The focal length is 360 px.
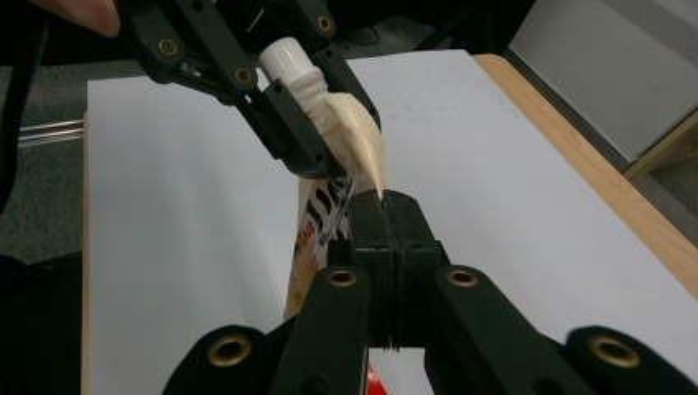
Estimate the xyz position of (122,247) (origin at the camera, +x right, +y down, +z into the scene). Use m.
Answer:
(-0.182, 0.041, 0.287)

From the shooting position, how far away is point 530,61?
1548 millimetres

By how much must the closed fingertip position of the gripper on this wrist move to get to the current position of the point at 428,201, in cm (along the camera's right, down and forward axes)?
(7.2, -0.2, 24.8)

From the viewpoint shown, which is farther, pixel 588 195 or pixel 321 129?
pixel 588 195

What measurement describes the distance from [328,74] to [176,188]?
0.803 feet

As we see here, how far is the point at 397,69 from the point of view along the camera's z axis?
488 mm

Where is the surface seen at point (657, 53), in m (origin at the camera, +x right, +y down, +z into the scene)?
(0.990, -0.460, 1.138)

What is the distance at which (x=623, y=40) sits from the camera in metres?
1.210

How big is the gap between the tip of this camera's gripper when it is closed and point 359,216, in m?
0.024

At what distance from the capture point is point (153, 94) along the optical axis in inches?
15.58

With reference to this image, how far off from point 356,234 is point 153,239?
0.269 m

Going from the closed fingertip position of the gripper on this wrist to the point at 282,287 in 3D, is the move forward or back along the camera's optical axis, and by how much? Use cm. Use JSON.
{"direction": "forward", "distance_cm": 17.4}

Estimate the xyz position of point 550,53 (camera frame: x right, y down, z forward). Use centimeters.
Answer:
(83.0, -59.0, 145.7)

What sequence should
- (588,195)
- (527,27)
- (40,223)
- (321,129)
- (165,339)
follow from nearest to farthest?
(321,129), (165,339), (588,195), (40,223), (527,27)

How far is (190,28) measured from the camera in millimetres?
110

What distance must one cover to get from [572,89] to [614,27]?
25.1cm

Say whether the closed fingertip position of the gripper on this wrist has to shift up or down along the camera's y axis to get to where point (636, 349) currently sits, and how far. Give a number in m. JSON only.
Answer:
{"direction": "down", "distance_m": 0.017}

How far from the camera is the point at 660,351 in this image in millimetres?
297

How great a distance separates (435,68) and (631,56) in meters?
1.130

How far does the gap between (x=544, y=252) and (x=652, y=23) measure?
49.58 inches

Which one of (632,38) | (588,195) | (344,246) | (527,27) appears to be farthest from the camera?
(527,27)

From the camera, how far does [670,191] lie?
1.337 metres

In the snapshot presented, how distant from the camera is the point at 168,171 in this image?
1.108ft

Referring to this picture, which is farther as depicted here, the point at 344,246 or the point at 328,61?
the point at 328,61

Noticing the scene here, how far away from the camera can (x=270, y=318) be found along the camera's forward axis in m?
0.271

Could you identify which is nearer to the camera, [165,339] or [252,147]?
[165,339]

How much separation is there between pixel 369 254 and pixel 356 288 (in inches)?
0.45
